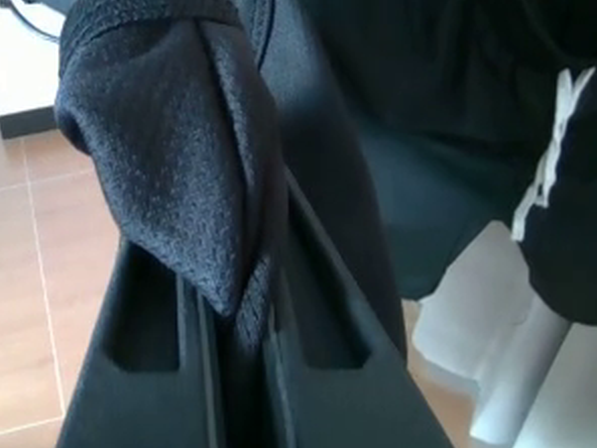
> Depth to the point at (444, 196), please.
649 millimetres
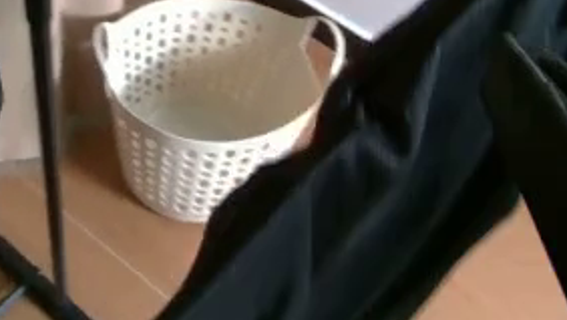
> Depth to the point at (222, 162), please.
1149 millimetres
